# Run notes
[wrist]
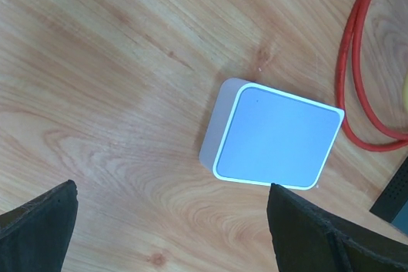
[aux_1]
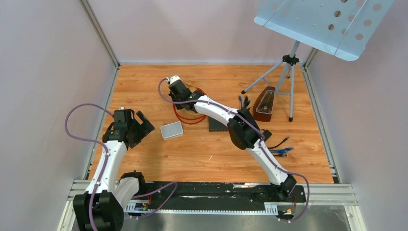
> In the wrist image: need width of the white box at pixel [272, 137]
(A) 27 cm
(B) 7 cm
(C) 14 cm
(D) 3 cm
(B)
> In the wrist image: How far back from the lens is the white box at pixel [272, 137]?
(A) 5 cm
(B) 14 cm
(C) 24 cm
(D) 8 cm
(C)
